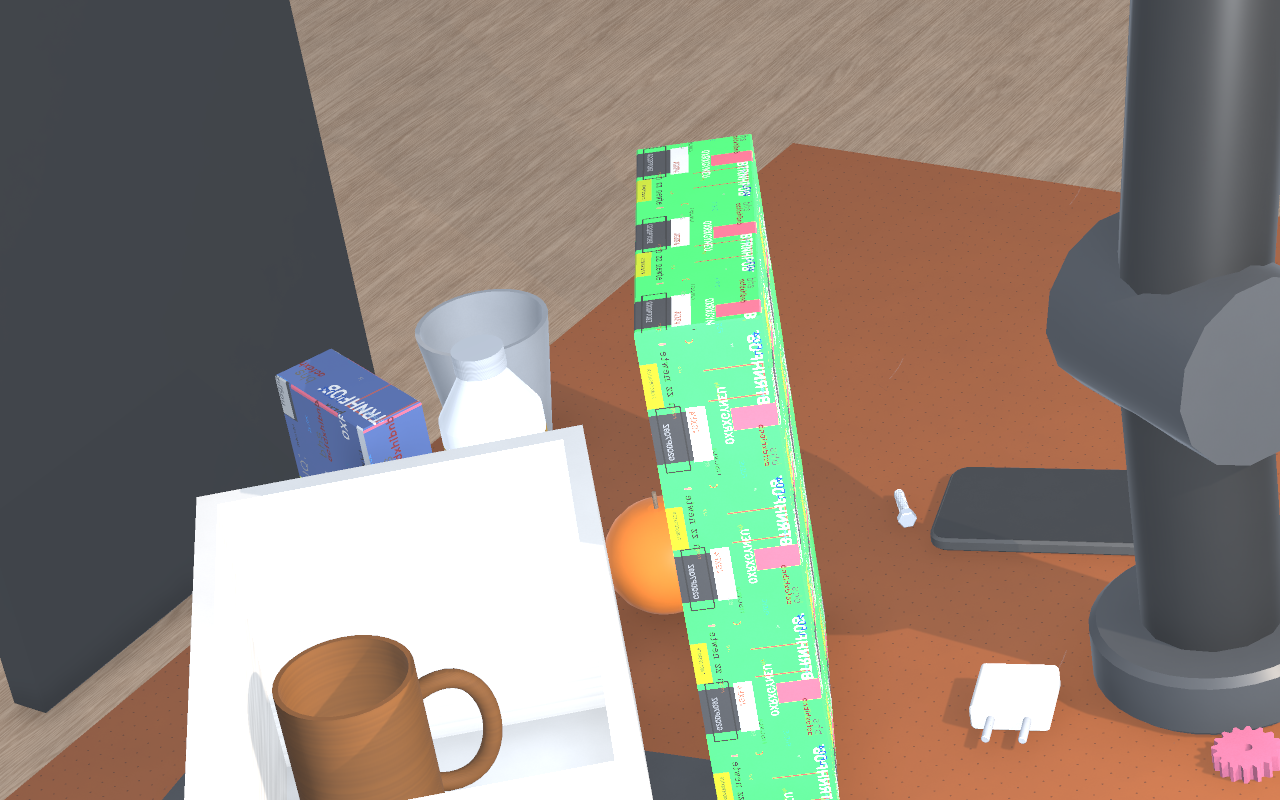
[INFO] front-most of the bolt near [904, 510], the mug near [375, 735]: mug
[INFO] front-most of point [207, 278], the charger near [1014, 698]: charger near [1014, 698]
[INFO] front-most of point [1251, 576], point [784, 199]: point [1251, 576]
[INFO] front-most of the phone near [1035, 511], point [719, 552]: point [719, 552]
